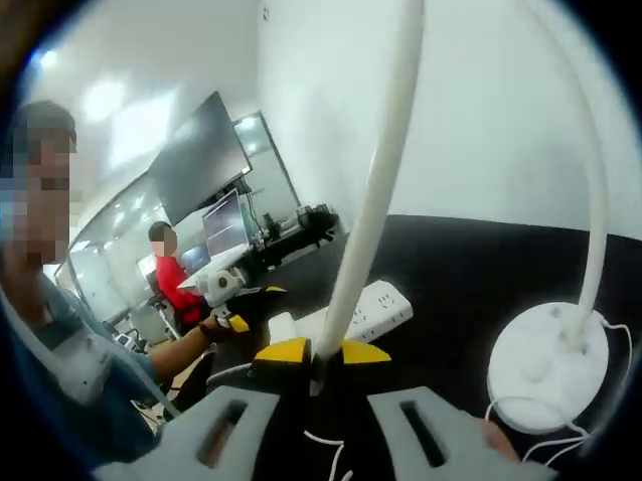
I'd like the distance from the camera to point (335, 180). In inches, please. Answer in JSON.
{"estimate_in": 51.1}

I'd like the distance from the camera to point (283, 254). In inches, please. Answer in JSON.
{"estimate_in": 58.0}

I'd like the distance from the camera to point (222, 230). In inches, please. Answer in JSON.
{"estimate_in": 33.9}

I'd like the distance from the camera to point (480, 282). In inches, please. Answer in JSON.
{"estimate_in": 9.7}

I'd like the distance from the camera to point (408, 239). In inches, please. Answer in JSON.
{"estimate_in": 20.8}

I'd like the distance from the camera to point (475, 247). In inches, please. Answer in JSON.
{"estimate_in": 13.1}

